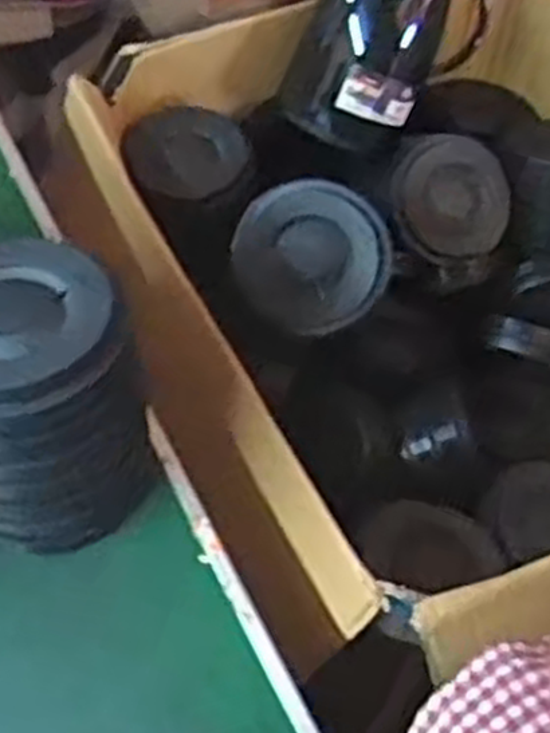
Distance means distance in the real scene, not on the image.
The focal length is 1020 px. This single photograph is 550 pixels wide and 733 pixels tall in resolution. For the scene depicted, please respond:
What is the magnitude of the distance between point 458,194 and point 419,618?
497mm

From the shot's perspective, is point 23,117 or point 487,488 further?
point 23,117

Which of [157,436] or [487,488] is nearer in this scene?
[157,436]

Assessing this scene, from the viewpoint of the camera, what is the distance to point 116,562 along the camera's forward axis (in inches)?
24.28

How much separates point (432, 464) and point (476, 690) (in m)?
0.34

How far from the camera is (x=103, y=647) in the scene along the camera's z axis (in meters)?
0.59

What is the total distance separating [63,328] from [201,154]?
48.8 cm

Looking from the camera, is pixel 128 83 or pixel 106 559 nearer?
pixel 106 559

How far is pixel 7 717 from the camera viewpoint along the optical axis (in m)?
0.55

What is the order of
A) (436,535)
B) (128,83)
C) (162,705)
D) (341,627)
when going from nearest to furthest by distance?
(162,705)
(341,627)
(436,535)
(128,83)

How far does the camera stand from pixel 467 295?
0.97 metres

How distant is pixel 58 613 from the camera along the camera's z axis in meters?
0.59

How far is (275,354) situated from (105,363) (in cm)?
33.8

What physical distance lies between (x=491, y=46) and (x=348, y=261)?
0.47 meters

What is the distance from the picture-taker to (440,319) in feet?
3.09

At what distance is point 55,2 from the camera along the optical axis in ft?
4.41

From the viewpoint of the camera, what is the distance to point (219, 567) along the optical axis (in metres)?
0.61

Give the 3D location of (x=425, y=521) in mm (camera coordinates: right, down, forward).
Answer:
(121, 124, 813)

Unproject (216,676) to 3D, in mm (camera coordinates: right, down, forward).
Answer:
(-33, 176, 581)

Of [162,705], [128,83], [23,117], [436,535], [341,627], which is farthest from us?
[23,117]

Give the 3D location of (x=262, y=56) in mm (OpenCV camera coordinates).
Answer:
(-13, -315, 1035)

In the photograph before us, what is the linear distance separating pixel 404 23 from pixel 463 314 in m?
0.36

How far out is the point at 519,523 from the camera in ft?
2.70
